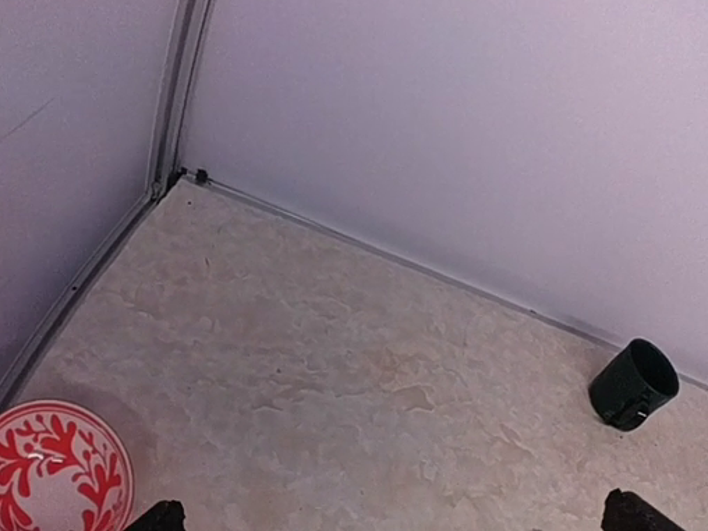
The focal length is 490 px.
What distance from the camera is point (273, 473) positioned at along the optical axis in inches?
14.35

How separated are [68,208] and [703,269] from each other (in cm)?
76.8

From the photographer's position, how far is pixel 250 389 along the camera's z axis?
1.356 feet

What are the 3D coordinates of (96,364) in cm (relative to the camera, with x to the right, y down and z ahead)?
(-21.9, 8.1, 37.4)

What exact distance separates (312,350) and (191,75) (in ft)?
1.079

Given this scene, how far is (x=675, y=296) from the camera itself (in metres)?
0.603

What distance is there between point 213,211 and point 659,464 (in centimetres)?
64.1

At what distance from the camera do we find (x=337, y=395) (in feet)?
1.449

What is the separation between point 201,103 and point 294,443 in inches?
15.43

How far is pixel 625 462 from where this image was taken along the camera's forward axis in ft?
1.623

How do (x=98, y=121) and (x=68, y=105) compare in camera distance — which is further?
(x=98, y=121)

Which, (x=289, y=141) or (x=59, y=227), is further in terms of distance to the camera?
(x=289, y=141)

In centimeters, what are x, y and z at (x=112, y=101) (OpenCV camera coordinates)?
(-22.5, -15.3, 40.4)

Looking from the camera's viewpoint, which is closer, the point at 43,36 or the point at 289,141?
the point at 43,36

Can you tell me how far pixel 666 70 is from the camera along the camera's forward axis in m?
0.423

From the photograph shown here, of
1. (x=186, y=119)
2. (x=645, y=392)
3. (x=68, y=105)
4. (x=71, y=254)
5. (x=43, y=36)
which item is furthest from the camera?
(x=186, y=119)

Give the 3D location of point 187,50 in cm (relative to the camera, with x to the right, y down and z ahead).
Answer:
(-18.0, -23.0, 47.5)

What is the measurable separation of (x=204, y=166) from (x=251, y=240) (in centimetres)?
13.2

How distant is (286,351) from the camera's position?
457 mm

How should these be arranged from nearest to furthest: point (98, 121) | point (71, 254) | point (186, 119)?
point (98, 121), point (71, 254), point (186, 119)

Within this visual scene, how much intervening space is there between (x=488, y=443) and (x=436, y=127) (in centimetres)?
33.8

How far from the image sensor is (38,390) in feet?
1.098

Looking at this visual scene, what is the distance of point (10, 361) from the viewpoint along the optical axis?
358mm
